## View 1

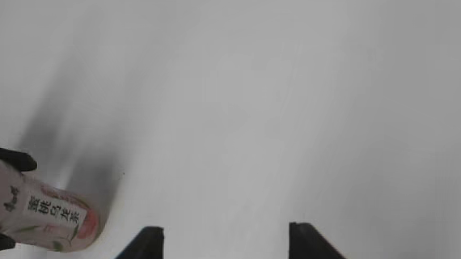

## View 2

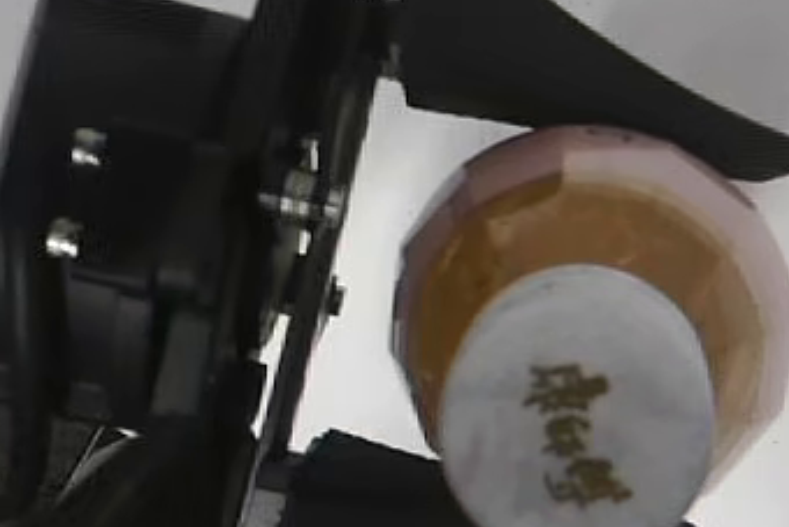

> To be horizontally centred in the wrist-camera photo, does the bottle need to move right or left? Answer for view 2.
left
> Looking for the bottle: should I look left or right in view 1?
left
